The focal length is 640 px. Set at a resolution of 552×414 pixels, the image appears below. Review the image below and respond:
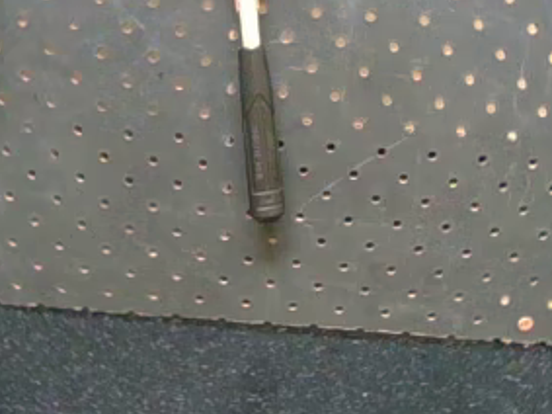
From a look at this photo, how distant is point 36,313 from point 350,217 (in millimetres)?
185

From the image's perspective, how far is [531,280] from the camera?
342 millimetres

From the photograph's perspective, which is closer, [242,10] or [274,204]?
[242,10]

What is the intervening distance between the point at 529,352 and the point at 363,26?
19.9 centimetres

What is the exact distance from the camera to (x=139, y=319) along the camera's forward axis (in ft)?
1.180

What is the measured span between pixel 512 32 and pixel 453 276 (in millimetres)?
127

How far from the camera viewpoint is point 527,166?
0.322m

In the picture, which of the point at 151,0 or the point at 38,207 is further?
the point at 38,207

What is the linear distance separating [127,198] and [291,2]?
13.0 centimetres

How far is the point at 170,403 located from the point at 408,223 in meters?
0.151

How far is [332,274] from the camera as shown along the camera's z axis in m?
0.346

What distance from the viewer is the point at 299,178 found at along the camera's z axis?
1.084 ft

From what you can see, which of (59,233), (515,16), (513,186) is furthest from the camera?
(59,233)

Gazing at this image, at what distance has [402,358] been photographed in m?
0.342

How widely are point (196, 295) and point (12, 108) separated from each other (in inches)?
5.36

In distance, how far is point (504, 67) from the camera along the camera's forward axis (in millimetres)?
308

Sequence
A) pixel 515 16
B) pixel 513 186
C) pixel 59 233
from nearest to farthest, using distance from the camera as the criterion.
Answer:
pixel 515 16
pixel 513 186
pixel 59 233

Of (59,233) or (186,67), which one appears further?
(59,233)

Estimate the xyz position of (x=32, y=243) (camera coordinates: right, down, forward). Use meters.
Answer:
(-0.133, 0.020, 0.350)

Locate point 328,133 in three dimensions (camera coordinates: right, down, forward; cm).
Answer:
(2.7, -3.6, 32.3)

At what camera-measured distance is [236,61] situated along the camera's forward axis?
1.029 feet

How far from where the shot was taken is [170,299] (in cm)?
35.6

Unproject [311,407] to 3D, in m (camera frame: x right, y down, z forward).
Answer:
(0.017, 0.098, 0.307)
